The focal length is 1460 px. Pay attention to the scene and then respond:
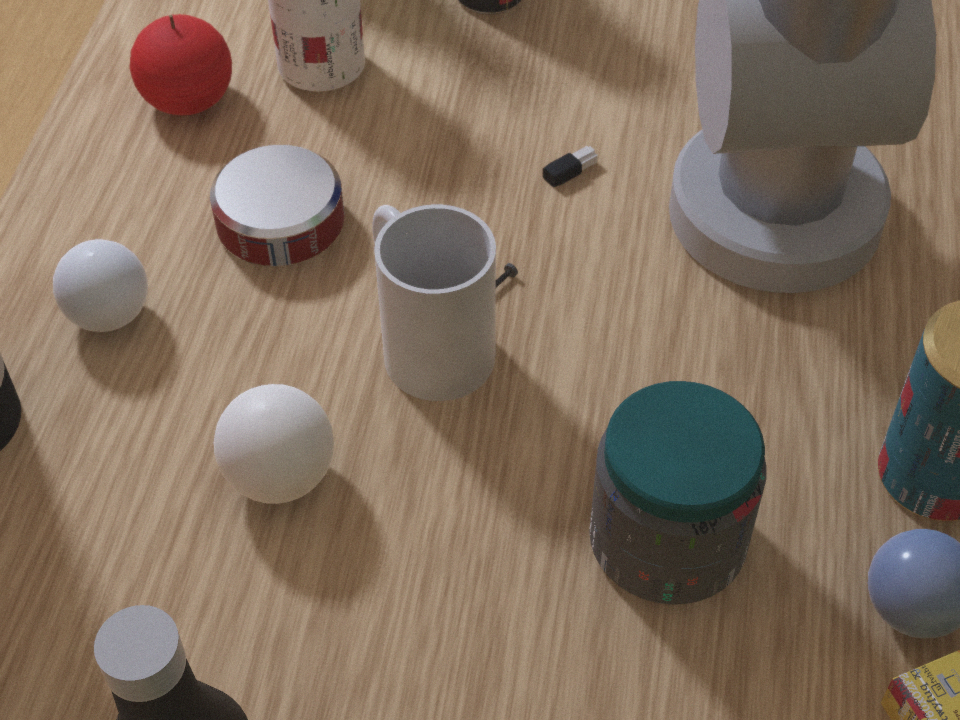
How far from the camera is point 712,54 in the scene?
34.07 inches

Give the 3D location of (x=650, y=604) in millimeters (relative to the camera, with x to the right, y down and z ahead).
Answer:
(92, 133, 794)

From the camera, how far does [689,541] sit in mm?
737

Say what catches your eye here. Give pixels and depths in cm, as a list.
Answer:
- ball (100, 285): 87.4 cm
- jar (677, 492): 72.5 cm

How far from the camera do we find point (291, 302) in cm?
93.0

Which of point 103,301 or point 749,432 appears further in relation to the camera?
point 103,301

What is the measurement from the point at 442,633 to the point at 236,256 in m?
0.303

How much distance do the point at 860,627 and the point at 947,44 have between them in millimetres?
503

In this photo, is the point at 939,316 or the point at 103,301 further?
the point at 103,301

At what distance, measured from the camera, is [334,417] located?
874mm

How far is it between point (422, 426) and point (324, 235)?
0.155m

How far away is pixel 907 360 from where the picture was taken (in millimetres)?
899

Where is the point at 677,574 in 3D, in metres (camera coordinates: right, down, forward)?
(0.103, 0.112, 0.762)

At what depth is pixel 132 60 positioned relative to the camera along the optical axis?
100.7 cm

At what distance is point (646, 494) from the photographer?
725mm

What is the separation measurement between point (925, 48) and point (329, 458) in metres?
0.404

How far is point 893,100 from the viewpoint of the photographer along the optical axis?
83.1cm
